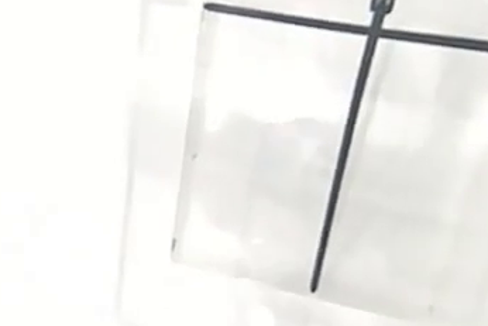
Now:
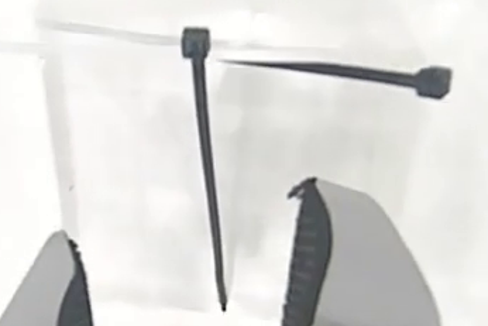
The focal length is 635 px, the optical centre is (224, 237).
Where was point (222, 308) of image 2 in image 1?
[311, 291]
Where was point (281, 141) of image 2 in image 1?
[399, 134]
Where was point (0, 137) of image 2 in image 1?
[142, 99]
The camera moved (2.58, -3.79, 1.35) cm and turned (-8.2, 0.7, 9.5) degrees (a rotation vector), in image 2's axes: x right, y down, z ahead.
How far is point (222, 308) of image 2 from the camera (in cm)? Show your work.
In image 1: (311, 291)
Lens distortion: small
Without the rotation = (311, 291) rotated by (8.2, -0.7, -9.5) degrees = (303, 186)
Disparity in y = 186 - 308 = -122 px
Pixels from centre = 186 - 237 = -51 px
Depth = (focal length * move down - pixels from centre * move ahead) / disparity = (635 * (-3.79) - (-51) * 1.35) / (-122) = (-2406.65 - (-68.85)) / (-122) = -2337.8 / (-122) = 19.2 cm
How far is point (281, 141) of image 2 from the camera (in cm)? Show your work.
In image 1: (399, 134)
Lens distortion: small
Without the rotation = (399, 134) rotated by (8.2, -0.7, -9.5) degrees = (369, 10)
Disparity in y = 10 - 141 = -131 px
Pixels from centre = 10 - 237 = -227 px
Depth = (focal length * move down - pixels from centre * move ahead) / disparity = (635 * (-3.79) - (-227) * 1.35) / (-131) = (-2406.65 - (-306.45)) / (-131) = -2100.2 / (-131) = 16.0 cm
